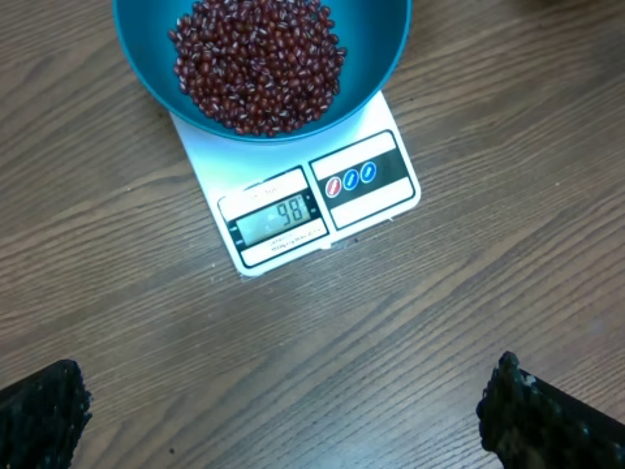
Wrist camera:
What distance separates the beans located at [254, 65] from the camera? about 28.0 centimeters
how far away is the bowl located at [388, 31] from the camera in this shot about 26.6 centimeters
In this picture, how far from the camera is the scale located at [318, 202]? about 31.8 centimeters
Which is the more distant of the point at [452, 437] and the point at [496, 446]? the point at [452, 437]
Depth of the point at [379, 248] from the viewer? about 33.9 centimeters
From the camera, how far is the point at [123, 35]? about 22.7 centimeters
